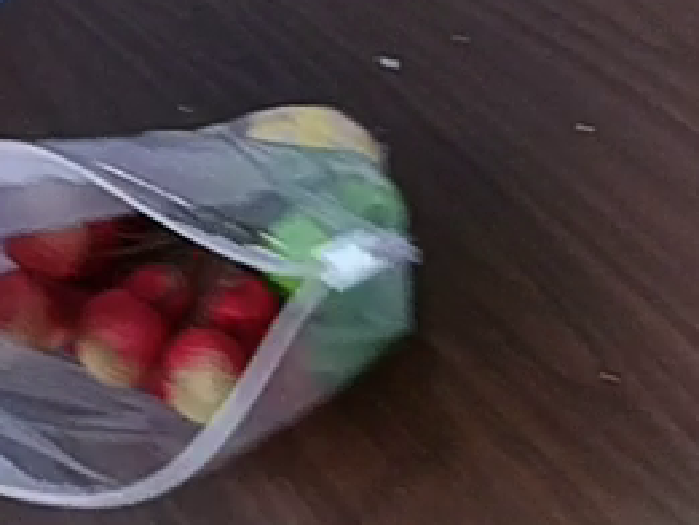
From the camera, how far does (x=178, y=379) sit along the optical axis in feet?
1.14

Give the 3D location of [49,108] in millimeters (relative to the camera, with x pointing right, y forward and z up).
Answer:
(-224, 647, 112)

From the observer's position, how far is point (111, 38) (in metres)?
0.67

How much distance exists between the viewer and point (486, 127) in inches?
20.62

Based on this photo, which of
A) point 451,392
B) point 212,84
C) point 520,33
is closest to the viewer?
point 451,392

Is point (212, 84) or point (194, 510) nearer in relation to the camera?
point (194, 510)

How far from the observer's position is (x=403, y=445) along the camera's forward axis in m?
0.44

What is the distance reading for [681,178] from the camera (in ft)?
1.54

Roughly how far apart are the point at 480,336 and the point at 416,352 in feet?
0.11

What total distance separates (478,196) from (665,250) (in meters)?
0.11

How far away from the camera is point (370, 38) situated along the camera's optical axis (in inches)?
23.05

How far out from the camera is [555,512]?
1.328ft

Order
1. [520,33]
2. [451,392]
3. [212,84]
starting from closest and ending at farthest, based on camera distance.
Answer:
[451,392] → [520,33] → [212,84]

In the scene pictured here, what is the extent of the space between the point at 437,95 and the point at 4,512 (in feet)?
1.18

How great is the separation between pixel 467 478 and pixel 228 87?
313mm

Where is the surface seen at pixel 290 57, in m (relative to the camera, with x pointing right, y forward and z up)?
(-0.040, 0.600, 0.137)

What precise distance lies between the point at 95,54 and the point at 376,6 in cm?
22.1

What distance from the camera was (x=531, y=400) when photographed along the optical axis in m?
0.44

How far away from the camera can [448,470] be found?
431mm

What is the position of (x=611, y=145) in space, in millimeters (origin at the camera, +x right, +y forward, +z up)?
(147, 494, 65)

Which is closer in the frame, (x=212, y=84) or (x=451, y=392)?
(x=451, y=392)

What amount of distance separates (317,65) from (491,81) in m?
0.12

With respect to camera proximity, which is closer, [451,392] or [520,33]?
[451,392]
